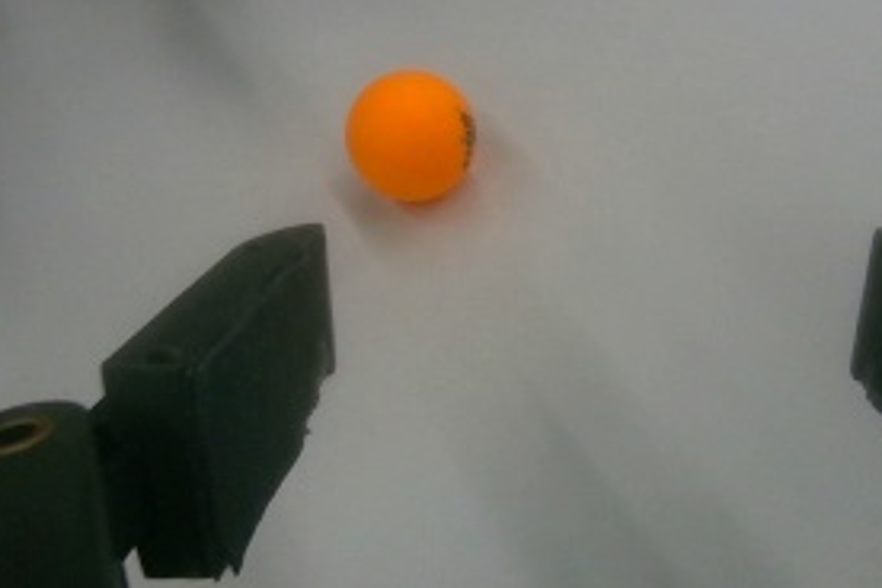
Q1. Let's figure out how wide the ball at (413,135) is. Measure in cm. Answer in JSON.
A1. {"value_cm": 3.8}

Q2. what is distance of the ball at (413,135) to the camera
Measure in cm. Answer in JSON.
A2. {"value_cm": 20.1}

